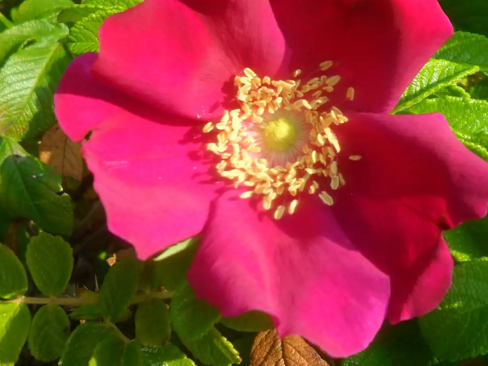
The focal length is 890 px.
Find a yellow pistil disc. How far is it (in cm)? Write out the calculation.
Position in the image: (279, 140)
Edge pixels: (274, 217), (294, 73)
Apparent size = √((294 − 274)² + (217 − 73)²) = 145 px
Actual size ≈ 2.7 cm
Distance = focal length × actual size / apparent size = 890 × 2.7 / 145 = 16.6 cm
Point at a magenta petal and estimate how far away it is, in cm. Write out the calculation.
Position in the image: (409, 200)
Edge pixels: (402, 116), (419, 313)
Apparent size = √((419 − 402)² + (313 − 116)²) = 198 px
Actual size ≈ 3.3 cm
Distance = focal length × actual size / apparent size = 890 × 3.3 / 198 = 14.8 cm
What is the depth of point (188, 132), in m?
0.163
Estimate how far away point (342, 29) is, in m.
0.156
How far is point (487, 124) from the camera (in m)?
0.157
